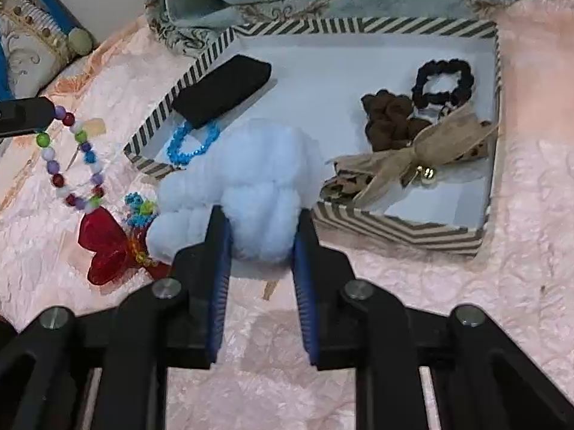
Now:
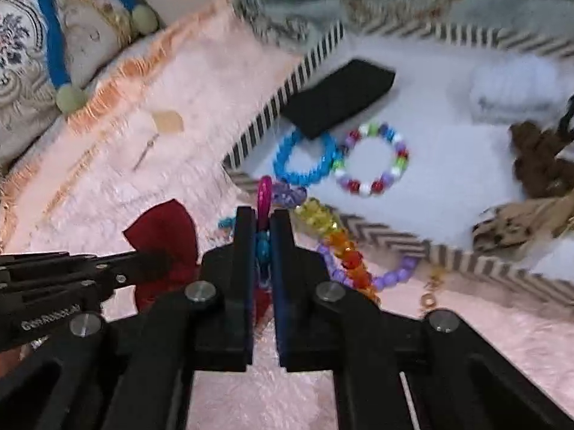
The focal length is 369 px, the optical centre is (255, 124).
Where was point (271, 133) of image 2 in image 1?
[167, 125]
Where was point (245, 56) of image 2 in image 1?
[158, 64]
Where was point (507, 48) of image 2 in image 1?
[372, 32]
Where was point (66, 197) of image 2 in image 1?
[12, 199]
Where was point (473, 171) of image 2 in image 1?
[331, 137]
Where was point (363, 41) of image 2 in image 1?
[252, 40]
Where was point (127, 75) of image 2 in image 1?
[62, 92]
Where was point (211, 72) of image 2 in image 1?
[130, 82]
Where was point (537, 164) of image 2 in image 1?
[384, 123]
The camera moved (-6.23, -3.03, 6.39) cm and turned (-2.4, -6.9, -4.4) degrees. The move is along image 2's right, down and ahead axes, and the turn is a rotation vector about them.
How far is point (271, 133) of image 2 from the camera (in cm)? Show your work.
Same point in image 1: (167, 125)
Lens distortion: small
With the camera's turn undone = (167, 125) rotated by (2.4, 6.9, 4.4) degrees = (214, 105)
Shift in x = 214 - 271 = -57 px
Pixels from centre = 214 - 255 = -41 px
Depth = (focal length * move right - pixels from centre * move ahead) / shift = (369 * (-6.23) - (-41) * 6.39) / (-57) = (-2298.87 - (-261.99)) / (-57) = -2036.88 / (-57) = 35.7 cm
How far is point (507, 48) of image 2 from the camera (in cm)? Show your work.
Same point in image 1: (372, 32)
Lens distortion: too large to triangulate
Estimated depth: about 29.0 cm
